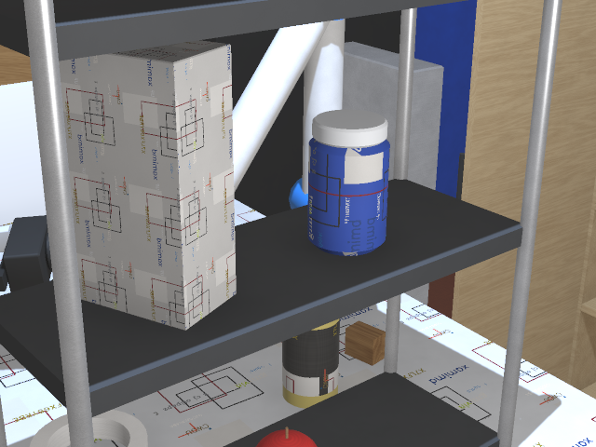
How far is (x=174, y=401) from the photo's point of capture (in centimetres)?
97.3

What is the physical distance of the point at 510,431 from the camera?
0.881 meters

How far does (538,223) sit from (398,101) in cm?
96.7

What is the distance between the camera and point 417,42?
291.1cm

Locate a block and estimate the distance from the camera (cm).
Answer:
(365, 343), 103.8 cm

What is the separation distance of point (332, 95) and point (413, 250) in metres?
0.353

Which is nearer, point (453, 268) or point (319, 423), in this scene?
point (453, 268)

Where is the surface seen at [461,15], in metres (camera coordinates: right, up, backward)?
(0.493, 0.628, -2.815)

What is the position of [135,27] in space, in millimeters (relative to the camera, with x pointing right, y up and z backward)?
(-88, 106, -506)

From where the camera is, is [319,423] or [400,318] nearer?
[319,423]

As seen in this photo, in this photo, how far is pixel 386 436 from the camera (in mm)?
890

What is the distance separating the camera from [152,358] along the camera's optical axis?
0.597 meters

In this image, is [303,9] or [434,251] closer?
[303,9]

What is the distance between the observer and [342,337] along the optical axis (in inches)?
43.28

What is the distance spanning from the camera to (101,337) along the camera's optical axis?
2.041 feet

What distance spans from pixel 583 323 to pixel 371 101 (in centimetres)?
66.4

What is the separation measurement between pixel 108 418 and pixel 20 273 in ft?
0.593

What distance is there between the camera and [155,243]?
617 millimetres
